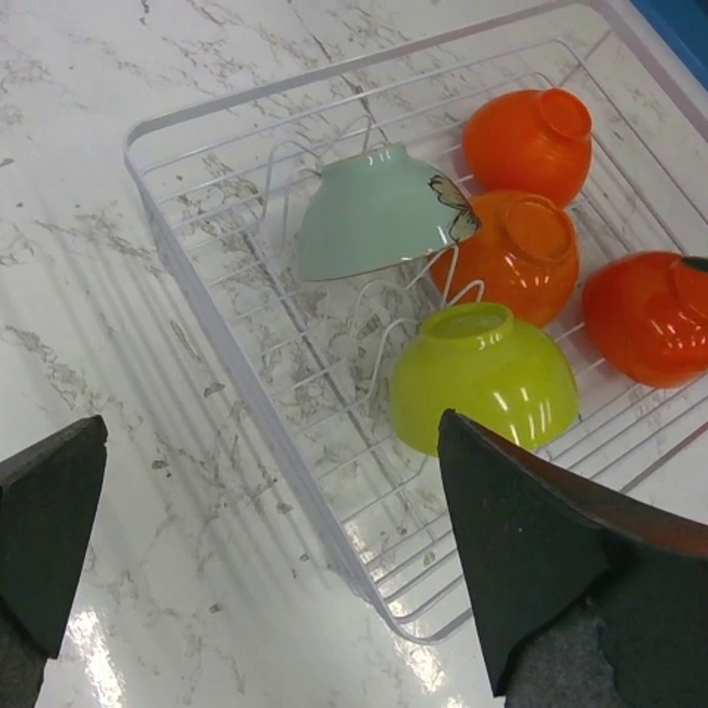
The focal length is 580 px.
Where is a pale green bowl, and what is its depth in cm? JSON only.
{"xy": [384, 210], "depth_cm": 32.9}
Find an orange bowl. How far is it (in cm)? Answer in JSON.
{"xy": [525, 140], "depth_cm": 44.7}
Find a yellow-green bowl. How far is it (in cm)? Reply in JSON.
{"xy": [480, 362], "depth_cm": 31.5}
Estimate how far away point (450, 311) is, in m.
0.35
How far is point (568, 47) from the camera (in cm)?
59.2
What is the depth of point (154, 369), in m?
0.39
